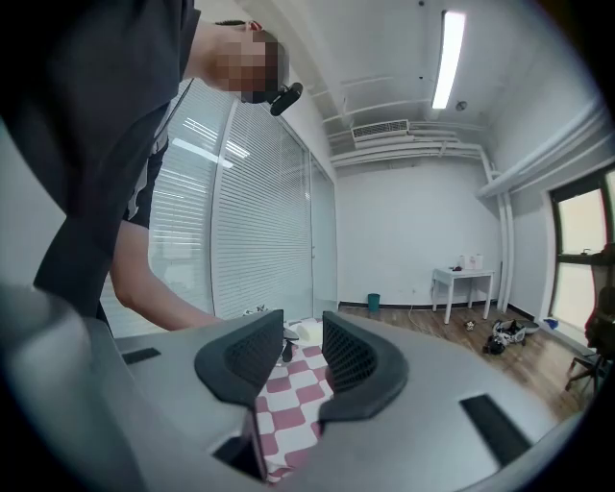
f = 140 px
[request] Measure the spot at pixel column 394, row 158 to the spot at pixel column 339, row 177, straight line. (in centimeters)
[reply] About 111.5 centimeters
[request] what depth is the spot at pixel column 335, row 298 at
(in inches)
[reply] About 95.5 inches
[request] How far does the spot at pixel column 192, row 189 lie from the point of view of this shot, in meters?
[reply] About 0.507 meters
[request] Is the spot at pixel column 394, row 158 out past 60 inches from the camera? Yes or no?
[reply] Yes
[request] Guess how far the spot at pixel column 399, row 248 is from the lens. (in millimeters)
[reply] About 2293 millimeters
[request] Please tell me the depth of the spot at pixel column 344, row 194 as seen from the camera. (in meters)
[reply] About 2.736 meters
